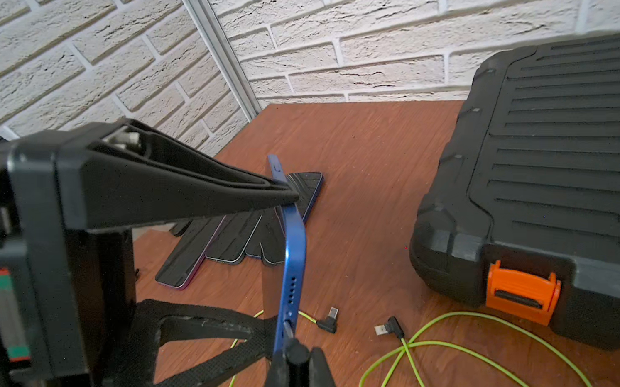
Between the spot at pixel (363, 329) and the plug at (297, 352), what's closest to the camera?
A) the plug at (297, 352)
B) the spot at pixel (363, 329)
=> A
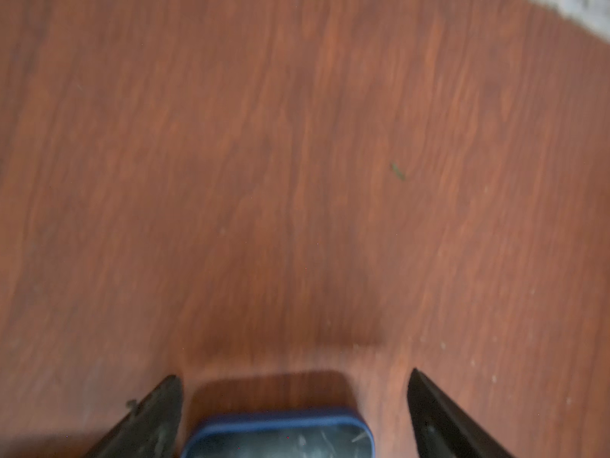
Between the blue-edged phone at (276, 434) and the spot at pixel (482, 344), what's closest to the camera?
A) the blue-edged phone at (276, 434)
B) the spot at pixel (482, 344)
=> A
